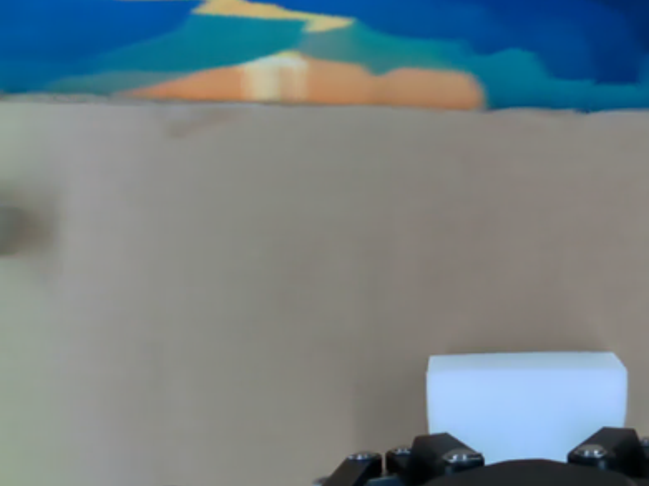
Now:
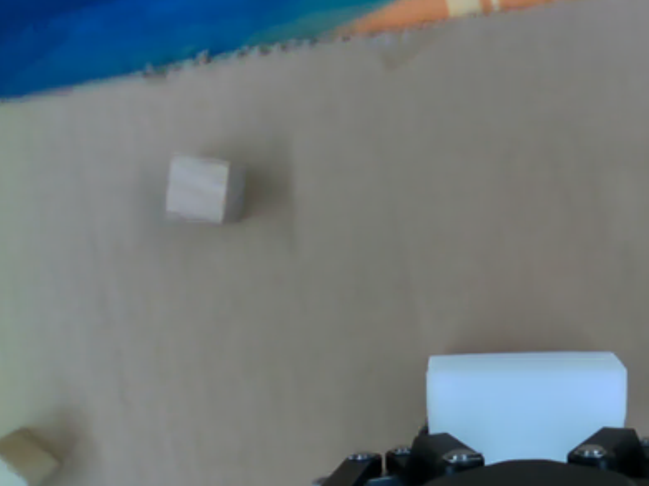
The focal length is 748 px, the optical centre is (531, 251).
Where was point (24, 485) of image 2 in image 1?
out of view
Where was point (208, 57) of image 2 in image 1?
[1, 94]
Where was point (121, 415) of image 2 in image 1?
out of view
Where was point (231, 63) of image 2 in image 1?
[19, 105]
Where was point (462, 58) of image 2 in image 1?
[253, 140]
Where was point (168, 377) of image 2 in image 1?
out of view
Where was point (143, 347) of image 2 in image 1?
out of view
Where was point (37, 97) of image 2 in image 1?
out of view
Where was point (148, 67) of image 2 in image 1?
out of view
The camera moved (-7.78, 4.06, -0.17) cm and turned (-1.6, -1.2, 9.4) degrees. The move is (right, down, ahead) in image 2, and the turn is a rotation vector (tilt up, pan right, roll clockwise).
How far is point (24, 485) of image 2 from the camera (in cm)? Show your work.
Same point in image 1: out of view, so can't triangulate
Depth ≈ 26.6 cm
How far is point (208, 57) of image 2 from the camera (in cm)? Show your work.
Same point in image 1: (1, 94)
Lens distortion: small
Corrected for the turn = (1, 94) rotated by (1.6, 1.2, -9.4) degrees = (2, 161)
Disparity in x = 2 - 208 = -206 px
Pixels from centre = 2 - 531 = -529 px
Depth = (focal length * move right - pixels from centre * move ahead) / disparity = (748 * (-7.78) - (-529) * (-0.17)) / (-206) = (-5819.44 - 89.93) / (-206) = -5909.37 / (-206) = 28.7 cm
